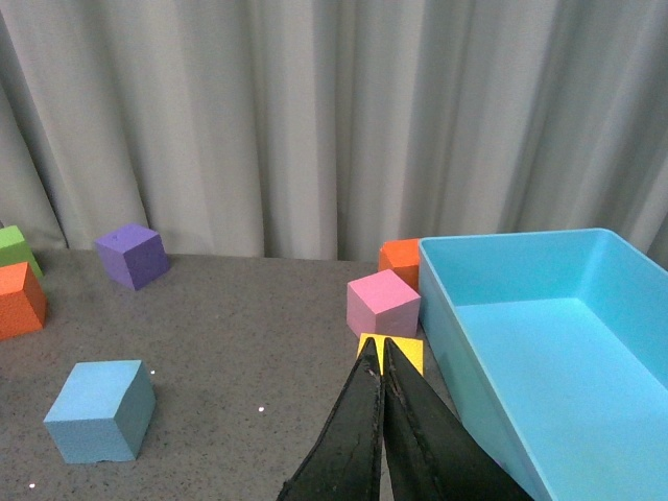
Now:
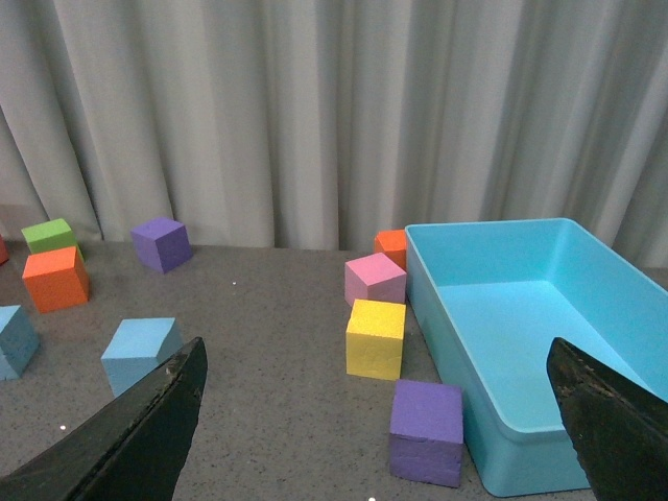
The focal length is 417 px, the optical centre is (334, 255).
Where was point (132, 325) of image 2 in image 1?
[86, 371]
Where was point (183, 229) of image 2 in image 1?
[157, 238]
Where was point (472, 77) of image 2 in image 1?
[495, 61]
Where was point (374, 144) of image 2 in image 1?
[378, 139]
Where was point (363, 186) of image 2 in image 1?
[365, 187]
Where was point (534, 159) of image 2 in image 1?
[562, 156]
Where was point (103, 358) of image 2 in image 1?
[47, 420]
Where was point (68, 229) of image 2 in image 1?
[21, 239]
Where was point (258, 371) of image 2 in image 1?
[245, 421]
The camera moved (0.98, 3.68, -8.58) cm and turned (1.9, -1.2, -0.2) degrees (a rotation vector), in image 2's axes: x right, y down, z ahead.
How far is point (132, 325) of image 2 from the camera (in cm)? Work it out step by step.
Same point in image 1: (86, 371)
Lens distortion: small
With the camera's turn undone = (86, 371) rotated by (-1.9, 1.2, 0.2) degrees = (95, 384)
Shift in y = 384 - 325 = 59 px
Pixels from centre = 384 - 255 = 129 px
Depth = (focal length * move down - pixels from centre * move ahead) / shift = (417 * 3.68 - 129 * (-8.58)) / 59 = (1534.56 - (-1106.82)) / 59 = 2641.38 / 59 = 44.8 cm
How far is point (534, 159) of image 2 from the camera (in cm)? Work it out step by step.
Same point in image 1: (562, 156)
Lens distortion: small
With the camera's turn undone = (562, 156) rotated by (-1.9, 1.2, 0.2) degrees = (572, 170)
Shift in x = 572 - 534 = 38 px
Pixels from centre = 572 - 334 = 238 px
Depth = (focal length * move right - pixels from centre * move ahead) / shift = (417 * 0.98 - 238 * (-8.58)) / 38 = (408.66 - (-2042.04)) / 38 = 2450.7 / 38 = 64.5 cm
